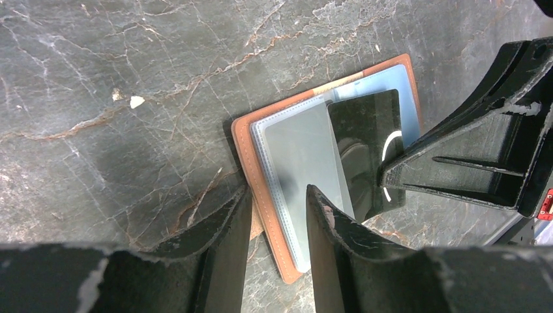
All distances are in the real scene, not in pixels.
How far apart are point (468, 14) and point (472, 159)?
17.2 centimetres

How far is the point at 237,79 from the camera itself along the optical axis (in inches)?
5.69

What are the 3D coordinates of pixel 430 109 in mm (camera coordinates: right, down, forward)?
(130, -41, 245)

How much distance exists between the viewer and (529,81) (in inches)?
6.02

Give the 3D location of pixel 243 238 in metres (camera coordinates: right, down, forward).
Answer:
(-0.015, 0.033, 0.113)

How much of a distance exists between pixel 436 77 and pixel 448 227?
0.149m

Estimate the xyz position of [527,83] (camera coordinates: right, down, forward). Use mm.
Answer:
(136, -40, 153)

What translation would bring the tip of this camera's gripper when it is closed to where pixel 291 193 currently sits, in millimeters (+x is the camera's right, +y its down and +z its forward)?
(8, 2, 12)

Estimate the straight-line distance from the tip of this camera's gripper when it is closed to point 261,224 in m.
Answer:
0.022

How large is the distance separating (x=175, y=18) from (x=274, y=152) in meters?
0.079

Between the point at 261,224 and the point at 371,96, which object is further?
the point at 371,96

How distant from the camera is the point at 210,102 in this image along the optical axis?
13.8 centimetres

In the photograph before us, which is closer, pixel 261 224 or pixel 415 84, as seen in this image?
pixel 261 224

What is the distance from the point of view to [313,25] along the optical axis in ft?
0.550

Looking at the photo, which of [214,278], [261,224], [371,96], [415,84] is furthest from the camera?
[415,84]

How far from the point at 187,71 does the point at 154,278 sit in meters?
0.108

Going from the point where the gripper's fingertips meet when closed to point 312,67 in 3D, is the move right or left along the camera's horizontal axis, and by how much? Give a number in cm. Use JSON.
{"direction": "right", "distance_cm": 2.1}

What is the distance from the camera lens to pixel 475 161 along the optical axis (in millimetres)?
180

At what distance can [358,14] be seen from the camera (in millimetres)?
187

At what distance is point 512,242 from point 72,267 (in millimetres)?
467

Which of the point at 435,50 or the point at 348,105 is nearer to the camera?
the point at 348,105

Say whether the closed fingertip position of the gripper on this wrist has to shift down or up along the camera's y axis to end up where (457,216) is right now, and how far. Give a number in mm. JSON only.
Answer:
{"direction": "down", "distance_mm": 42}

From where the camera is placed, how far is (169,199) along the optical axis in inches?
5.17

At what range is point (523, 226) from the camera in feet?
1.248

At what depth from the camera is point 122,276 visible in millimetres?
35

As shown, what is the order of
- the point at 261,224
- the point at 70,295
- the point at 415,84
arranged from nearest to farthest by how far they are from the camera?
the point at 70,295, the point at 261,224, the point at 415,84

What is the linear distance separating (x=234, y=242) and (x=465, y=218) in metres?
0.301
